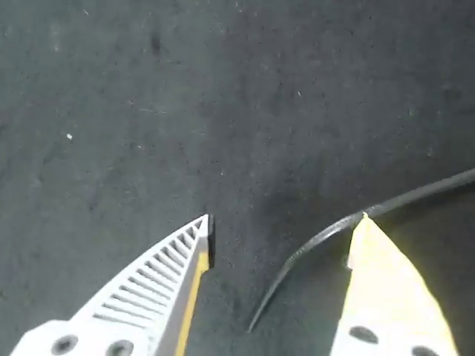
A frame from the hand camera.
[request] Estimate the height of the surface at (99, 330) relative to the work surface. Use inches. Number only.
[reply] 3.2
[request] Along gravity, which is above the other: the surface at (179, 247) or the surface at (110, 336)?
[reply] surface at (110, 336)
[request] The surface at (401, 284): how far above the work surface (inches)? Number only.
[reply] 2.0
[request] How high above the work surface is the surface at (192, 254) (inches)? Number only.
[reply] 1.9
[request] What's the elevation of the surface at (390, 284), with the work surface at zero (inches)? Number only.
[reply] 2.1
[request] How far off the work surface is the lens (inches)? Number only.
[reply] 5.9
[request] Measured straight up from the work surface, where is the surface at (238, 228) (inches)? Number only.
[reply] 0.0
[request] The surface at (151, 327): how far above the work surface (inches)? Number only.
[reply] 3.0
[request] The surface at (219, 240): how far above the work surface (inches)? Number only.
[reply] 0.0
